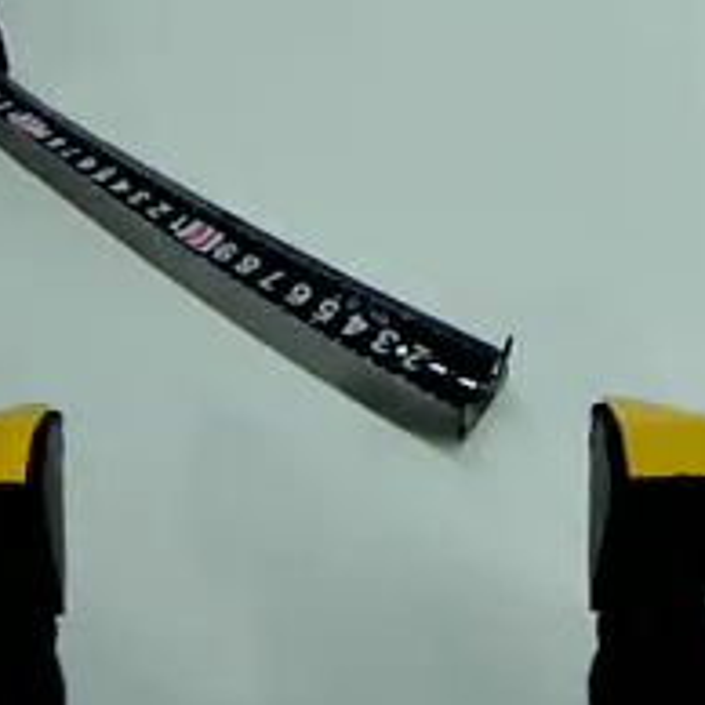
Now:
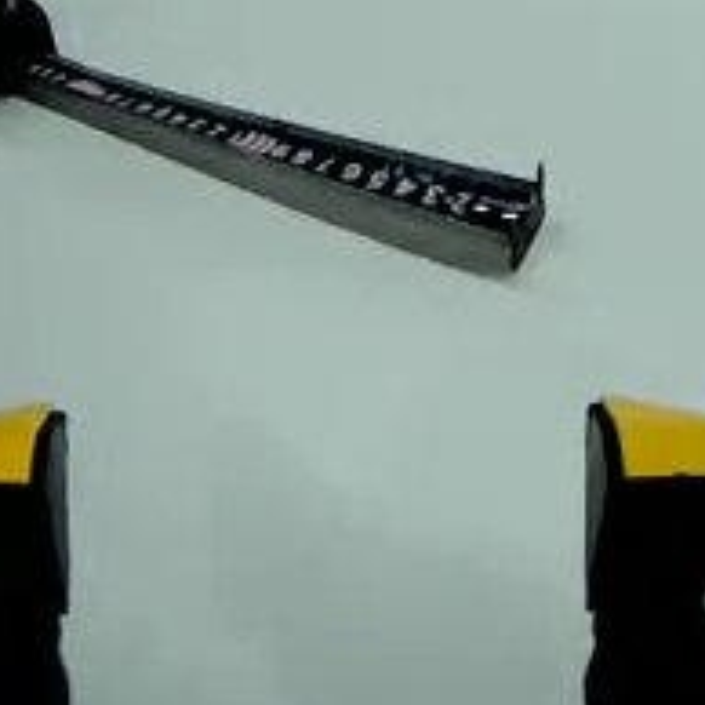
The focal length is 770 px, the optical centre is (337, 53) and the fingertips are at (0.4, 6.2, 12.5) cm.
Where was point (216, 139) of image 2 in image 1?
[157, 221]
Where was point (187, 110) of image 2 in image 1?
[132, 177]
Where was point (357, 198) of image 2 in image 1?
[301, 328]
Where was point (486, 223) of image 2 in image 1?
[438, 390]
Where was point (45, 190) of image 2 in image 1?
out of view
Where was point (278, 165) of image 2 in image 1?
[219, 270]
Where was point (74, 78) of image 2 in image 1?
[19, 109]
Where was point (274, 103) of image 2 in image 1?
[230, 183]
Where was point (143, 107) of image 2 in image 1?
[86, 162]
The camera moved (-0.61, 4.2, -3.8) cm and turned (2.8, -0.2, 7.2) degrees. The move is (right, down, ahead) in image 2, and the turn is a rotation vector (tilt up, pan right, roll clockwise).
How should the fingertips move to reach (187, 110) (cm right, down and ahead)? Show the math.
In image 1: (132, 177)
Lens distortion: small
With the camera's turn undone = (132, 177) rotated by (-2.8, 0.2, -7.2) degrees = (153, 241)
Parallax in y = 241 - 110 = 131 px
Pixels from centre = 241 - 53 = 188 px
Depth = (focal length * move down - pixels from centre * move ahead) / parallax = (770 * 4.2 - 188 * (-3.8)) / 131 = (3234 - (-714.4)) / 131 = 3948.4 / 131 = 30.1 cm
Right of the camera: about -6.0 cm
Down from the camera: about 2.3 cm
From the fingertips = (right, down, depth) - fingertips = (-6.0, 2.3, 30.1) - (0.4, 6.2, 12.5) = (-6.4, -3.9, 17.6) cm
Between the fingers? no
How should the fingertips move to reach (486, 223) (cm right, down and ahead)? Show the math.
In image 1: (438, 390)
Lens distortion: too large to triangulate
Depth: about 21.6 cm
Right of the camera: about 4.3 cm
Down from the camera: about 4.9 cm
From the fingertips = (right, down, depth) - fingertips = (4.3, 4.9, 21.6) - (0.4, 6.2, 12.5) = (3.9, -1.3, 9.1) cm
Between the fingers? no
